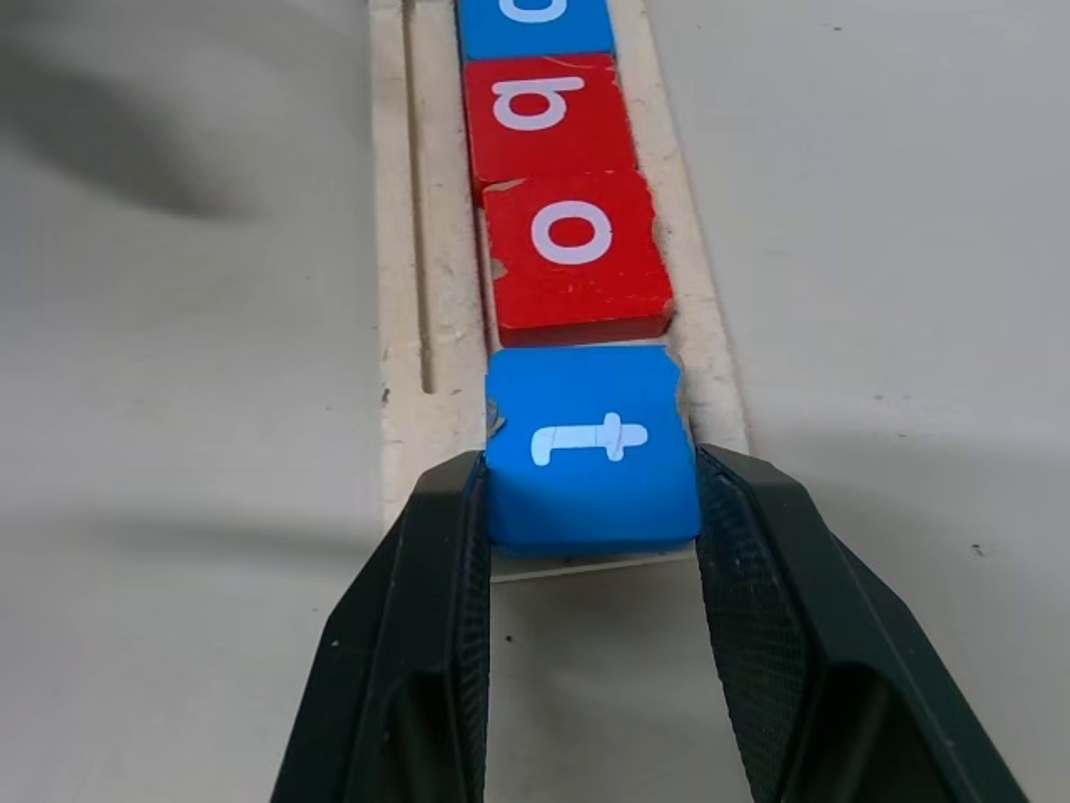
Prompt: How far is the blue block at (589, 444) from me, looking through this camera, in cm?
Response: 9.4 cm.

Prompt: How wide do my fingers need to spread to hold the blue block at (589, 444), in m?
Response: 0.029 m or so.

